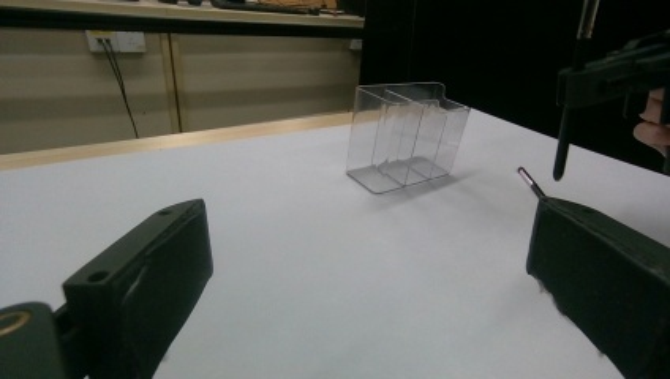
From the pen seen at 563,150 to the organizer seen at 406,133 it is 137 mm.
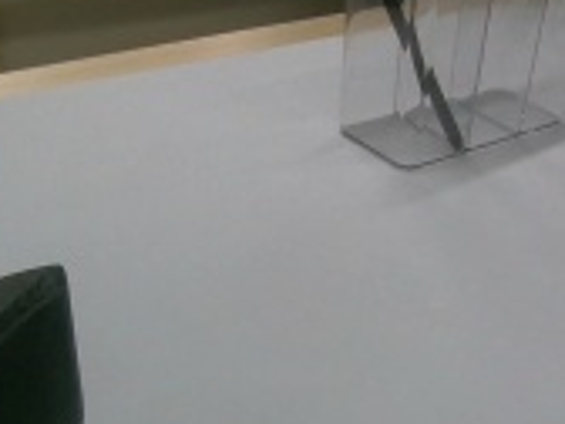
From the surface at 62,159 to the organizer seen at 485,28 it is 215 mm.
